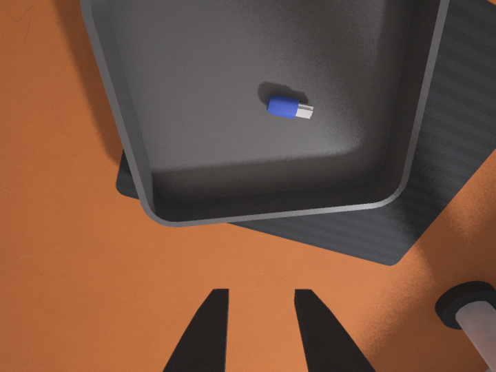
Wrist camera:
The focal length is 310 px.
To get the tool pointing straight at the plug, which way do I go and by how much? Spell it out. right by three centimetres, up by six centimetres
Which of point [469, 138] and point [190, 156] is closer to the fingertips of the robot arm? point [190, 156]
If the end effector should aim straight at the tray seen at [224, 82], what in-plane move is needed? Spell it out. left by two centimetres, up by eight centimetres
How far ahead of the fingertips, along the gripper's axis, is the plug? Spell it out. eighteen centimetres
Tell me the gap between the fingertips and point [36, 164]. Spell it out. twenty-nine centimetres
Is the gripper going to be short of the tray even after moving 10 centimetres in the direction it points? (Y/N) Y
